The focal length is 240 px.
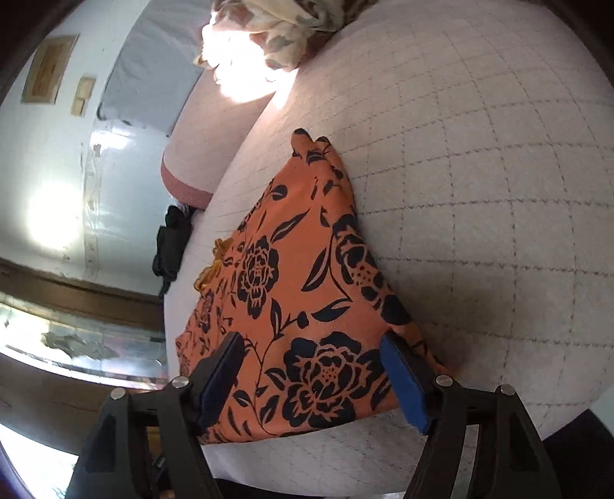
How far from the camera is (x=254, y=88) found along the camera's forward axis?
447 millimetres

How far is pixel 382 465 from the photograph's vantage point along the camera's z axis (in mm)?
106

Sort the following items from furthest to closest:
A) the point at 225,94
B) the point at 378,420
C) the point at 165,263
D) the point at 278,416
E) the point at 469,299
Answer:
the point at 165,263 → the point at 225,94 → the point at 278,416 → the point at 378,420 → the point at 469,299

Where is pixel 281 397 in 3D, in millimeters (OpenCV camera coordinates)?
(-21, 90, 148)

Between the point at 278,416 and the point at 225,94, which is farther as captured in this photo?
the point at 225,94

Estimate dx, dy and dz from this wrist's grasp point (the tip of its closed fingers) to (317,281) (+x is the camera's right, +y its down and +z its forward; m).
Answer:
(0.003, -0.029, 0.017)

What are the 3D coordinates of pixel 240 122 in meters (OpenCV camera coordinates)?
(-0.184, -0.383, 0.511)

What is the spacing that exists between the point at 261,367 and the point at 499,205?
193 millimetres

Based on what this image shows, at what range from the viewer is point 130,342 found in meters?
0.979

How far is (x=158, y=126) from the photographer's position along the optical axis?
55.7 centimetres

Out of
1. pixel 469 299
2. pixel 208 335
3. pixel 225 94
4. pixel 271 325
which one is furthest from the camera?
pixel 225 94

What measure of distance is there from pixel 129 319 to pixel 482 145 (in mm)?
1527

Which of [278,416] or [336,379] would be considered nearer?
[336,379]

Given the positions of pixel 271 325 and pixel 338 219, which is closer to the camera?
pixel 338 219

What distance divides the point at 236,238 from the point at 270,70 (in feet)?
1.236

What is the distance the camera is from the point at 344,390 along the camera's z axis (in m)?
0.116

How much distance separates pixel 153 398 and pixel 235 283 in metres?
0.191

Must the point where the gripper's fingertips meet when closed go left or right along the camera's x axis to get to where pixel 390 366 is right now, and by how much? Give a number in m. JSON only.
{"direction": "right", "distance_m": 0.034}

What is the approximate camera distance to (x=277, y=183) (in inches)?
8.91

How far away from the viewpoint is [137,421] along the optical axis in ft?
0.175

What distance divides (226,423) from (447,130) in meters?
0.324

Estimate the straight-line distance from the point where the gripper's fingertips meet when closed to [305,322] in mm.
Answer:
17

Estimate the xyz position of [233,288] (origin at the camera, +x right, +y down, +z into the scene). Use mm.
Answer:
(-86, 21, 253)

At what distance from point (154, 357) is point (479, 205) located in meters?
1.438

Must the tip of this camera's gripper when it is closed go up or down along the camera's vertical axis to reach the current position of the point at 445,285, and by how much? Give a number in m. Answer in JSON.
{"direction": "up", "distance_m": 0.028}

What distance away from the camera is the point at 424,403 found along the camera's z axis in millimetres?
63

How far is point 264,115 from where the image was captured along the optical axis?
0.423 metres
